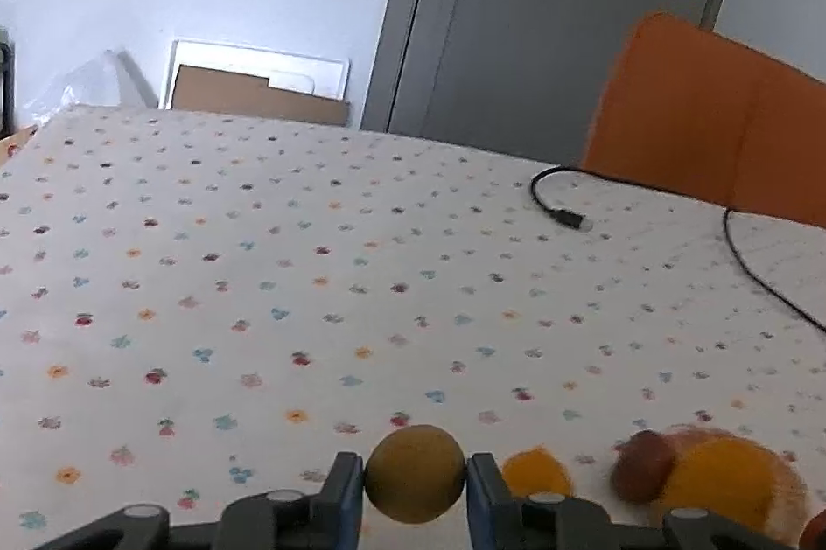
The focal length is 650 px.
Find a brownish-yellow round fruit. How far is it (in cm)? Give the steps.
Position in the image: (415, 475)
Opposite edges: (414, 425), (414, 525)
Apparent size = 525 − 425 = 100 px
Real size ≈ 2.4 cm
Distance = focal length × real size / apparent size = 650 × 2.4 / 100 = 15.6 cm
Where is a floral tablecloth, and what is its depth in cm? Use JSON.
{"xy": [251, 291], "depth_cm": 28.3}
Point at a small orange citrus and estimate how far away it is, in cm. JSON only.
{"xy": [535, 472], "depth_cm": 20.1}
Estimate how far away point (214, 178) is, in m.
0.372
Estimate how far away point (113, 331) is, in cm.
23.8
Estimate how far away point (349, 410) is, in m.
0.236
